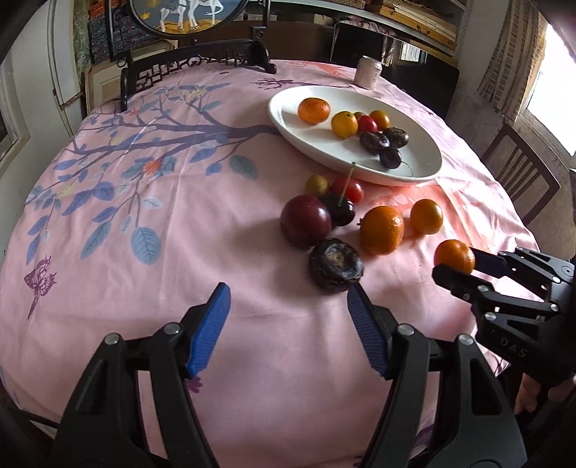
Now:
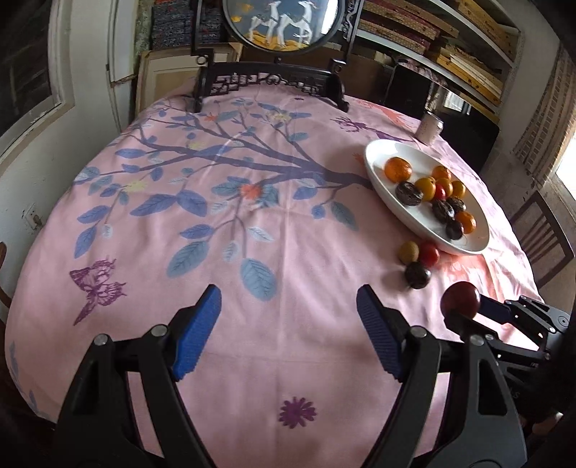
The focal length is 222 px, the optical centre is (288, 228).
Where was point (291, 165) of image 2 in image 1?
[195, 132]
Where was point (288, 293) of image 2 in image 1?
[170, 252]
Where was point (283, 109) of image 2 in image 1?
[202, 85]
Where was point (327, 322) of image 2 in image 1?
[207, 276]
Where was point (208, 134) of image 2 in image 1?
[128, 128]
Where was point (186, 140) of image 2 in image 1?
[109, 139]
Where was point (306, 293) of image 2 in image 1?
[188, 250]
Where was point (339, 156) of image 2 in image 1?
[249, 112]
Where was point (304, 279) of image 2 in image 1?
[187, 236]
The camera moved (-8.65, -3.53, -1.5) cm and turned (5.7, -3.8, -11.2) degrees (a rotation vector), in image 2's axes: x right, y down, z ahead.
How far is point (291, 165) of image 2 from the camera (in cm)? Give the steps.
Match in image 1: (195, 132)
Lens distortion: too large to triangulate
Estimated depth ≈ 29.5 cm
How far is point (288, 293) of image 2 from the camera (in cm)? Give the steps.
Match in image 1: (170, 252)
Lens distortion: too large to triangulate
Estimated depth ≈ 17.7 cm
